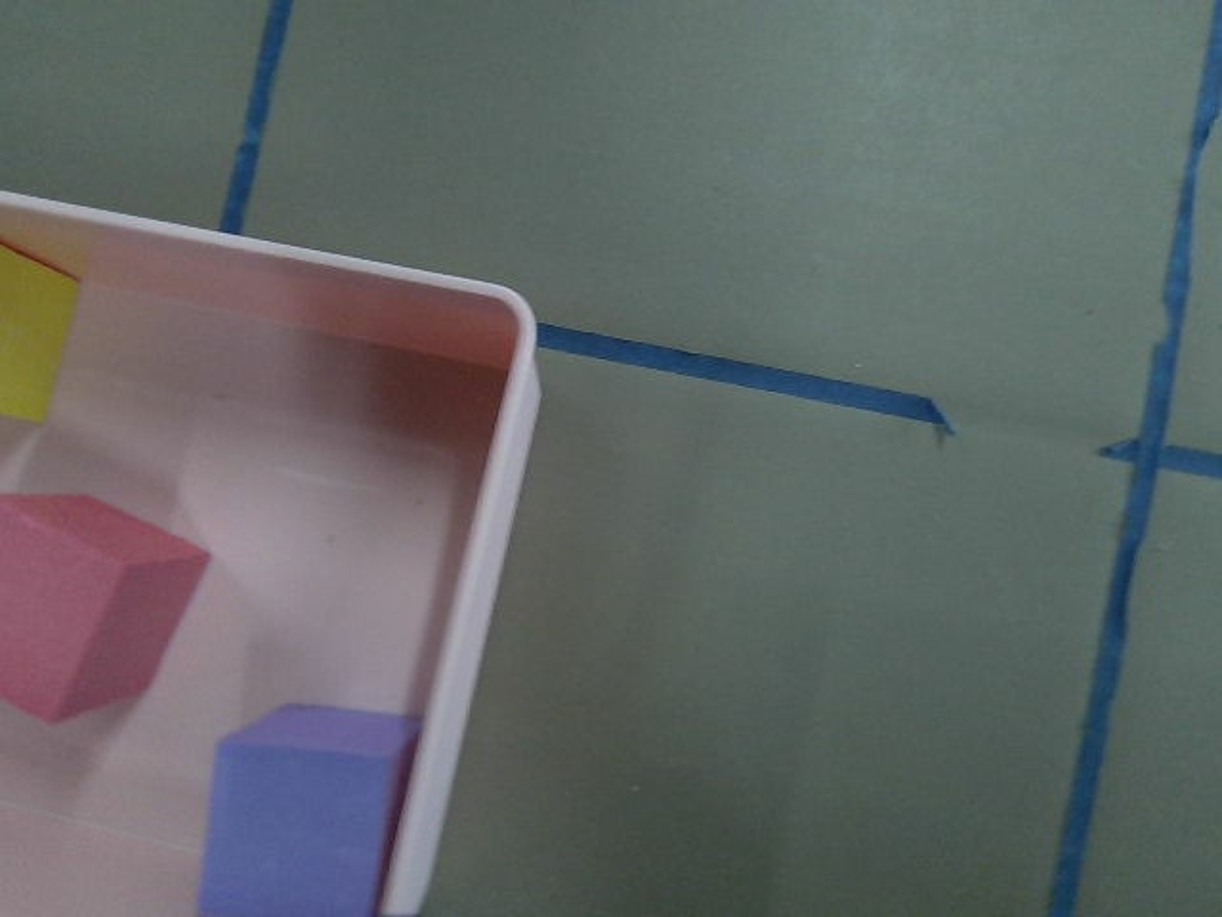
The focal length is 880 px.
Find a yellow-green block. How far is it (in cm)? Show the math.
Pixel: (35, 295)
Edges: (39, 264), (39, 421)
Apparent size = 421 - 264 = 157 px
Real size ≈ 6.6 cm
Distance from the camera = focal length × real size / apparent size = 880 × 6.6 / 157 = 37.0 cm
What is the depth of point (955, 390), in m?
0.37
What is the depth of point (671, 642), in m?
0.36
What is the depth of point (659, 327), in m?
0.37
